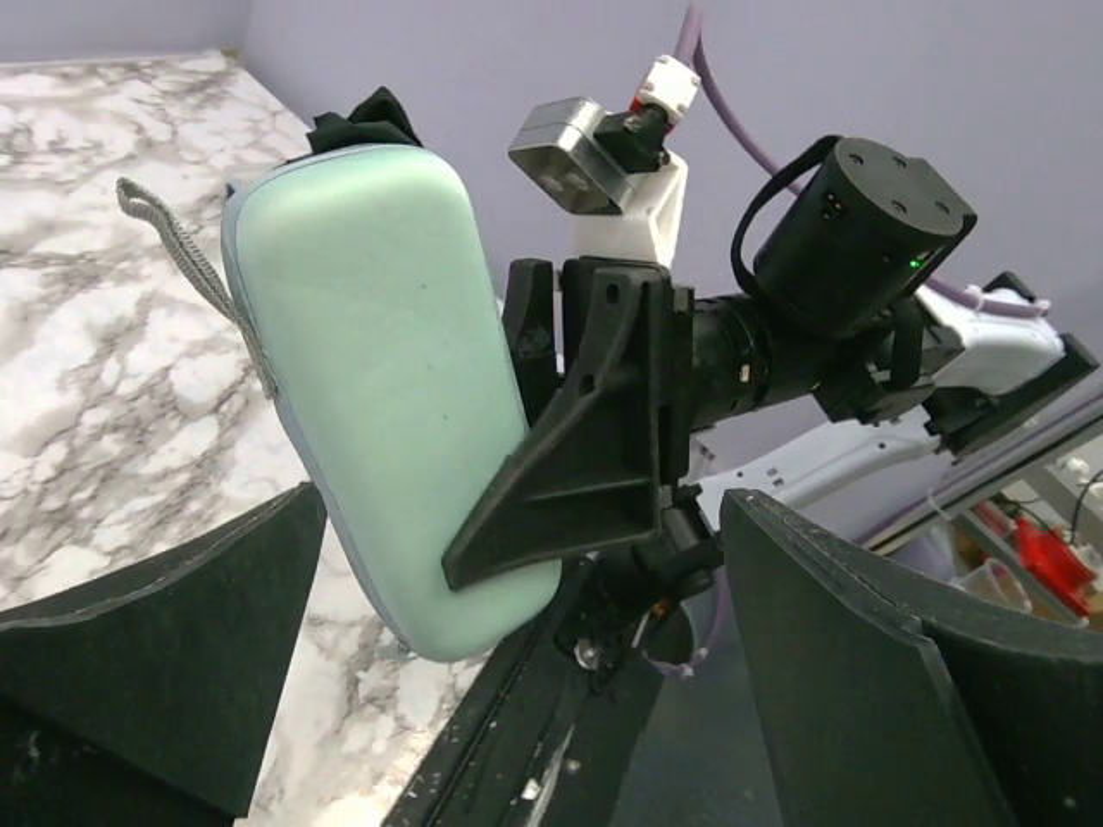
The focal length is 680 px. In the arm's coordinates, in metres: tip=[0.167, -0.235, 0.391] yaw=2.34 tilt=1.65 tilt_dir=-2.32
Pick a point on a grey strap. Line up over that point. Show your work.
Grey strap: at (174, 242)
Going straight down, the gripper lands: below the picture
Gap right in the picture: about -0.100 m
Gap up in the picture: about 0.086 m
Picture right, in the arm's axes = (cos(yaw), sin(yaw)) = (cos(2.34), sin(2.34)) = (-0.696, 0.718)
Picture up, in the arm's axes = (-sin(yaw), cos(yaw)) = (-0.718, -0.696)
Move = gap right * picture right + gap up * picture up = -0.100 * (-0.696, 0.718) + 0.086 * (-0.718, -0.696) = (0.008, -0.132) m
Target = tip + move = (0.167, -0.235) + (0.008, -0.132) = (0.175, -0.367) m
Distance to move = sqrt(0.008^2 + (-0.132)^2) = 0.132 m
Lined up before the move (within 0.02 m)? 0.132 >= 0.02, so no
